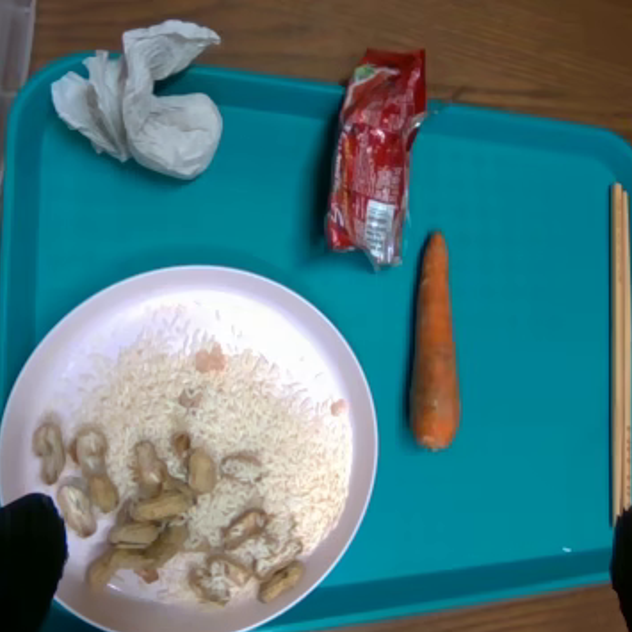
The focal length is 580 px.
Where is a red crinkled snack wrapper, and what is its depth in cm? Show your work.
Position in the image: (383, 105)
Edge pixels: (359, 248), (393, 52)
Size in the image = sqrt((393 - 359)^2 + (248 - 52)^2) = 199 px
Actual size: about 11.7 cm
Depth = focal length * actual size / size in the image = 580 * 11.7 / 199 = 34.1 cm
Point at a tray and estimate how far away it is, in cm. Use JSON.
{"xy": [486, 527], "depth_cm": 36.1}
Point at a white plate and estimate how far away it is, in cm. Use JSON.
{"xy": [257, 317], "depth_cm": 31.4}
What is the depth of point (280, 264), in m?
0.333
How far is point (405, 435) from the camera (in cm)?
34.9
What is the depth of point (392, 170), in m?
0.349
